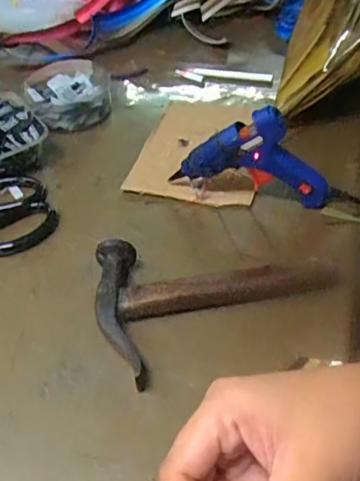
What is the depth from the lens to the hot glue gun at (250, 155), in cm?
45.5
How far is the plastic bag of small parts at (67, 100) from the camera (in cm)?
61.1
